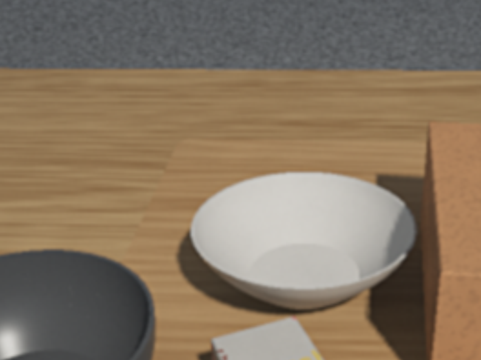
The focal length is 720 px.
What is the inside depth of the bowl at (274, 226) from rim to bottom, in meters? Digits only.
0.031
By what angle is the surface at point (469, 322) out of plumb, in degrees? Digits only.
0
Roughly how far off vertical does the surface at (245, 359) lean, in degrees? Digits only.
90
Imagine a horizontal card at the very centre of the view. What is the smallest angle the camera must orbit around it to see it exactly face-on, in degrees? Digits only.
63
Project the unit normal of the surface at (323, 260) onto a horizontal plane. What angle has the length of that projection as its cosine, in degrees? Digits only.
90
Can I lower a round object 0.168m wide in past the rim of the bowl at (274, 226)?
No
